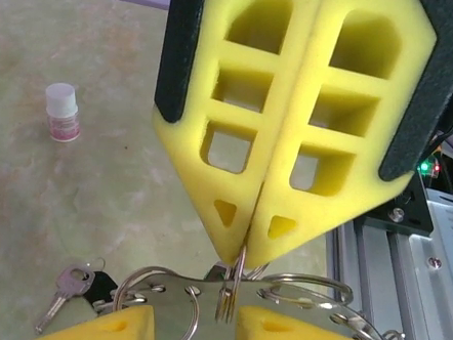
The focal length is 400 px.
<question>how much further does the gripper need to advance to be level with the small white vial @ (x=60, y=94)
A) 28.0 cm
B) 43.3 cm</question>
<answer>A</answer>
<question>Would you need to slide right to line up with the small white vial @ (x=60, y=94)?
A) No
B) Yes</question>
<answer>A</answer>
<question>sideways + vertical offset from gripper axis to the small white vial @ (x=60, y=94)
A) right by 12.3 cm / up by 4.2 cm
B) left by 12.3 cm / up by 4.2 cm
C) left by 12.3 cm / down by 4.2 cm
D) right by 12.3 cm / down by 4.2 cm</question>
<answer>C</answer>
